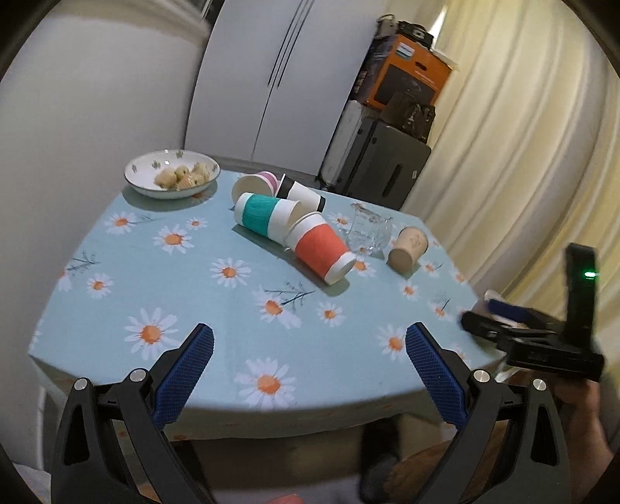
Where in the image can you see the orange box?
column 407, row 74

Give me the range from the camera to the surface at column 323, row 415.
Maybe 23.8 cm.

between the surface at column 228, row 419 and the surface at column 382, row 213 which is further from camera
The surface at column 382, row 213 is deeper.

